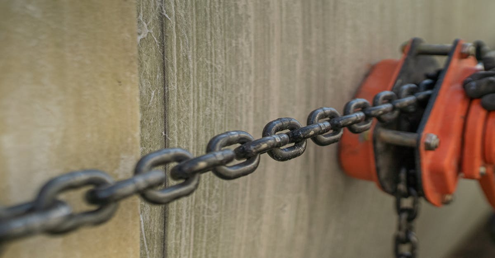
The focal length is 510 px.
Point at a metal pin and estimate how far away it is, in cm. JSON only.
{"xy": [441, 49], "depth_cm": 48.2}
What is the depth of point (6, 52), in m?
0.290
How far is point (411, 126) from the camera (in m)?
0.472
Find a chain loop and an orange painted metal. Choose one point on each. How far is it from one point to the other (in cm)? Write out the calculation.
Chain loop: pixel (73, 184), depth ≈ 25.6 cm
Orange painted metal: pixel (446, 131), depth ≈ 43.5 cm
Difference in the image plane ≈ 25.7 cm
Depth difference = 43.5 - 25.6 = 17.9 cm
Straight-line distance = sqrt(difference in the image plane^2 + depth difference^2) = sqrt(25.7^2 + 17.9^2) = 31.3 cm
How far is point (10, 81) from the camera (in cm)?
29.2
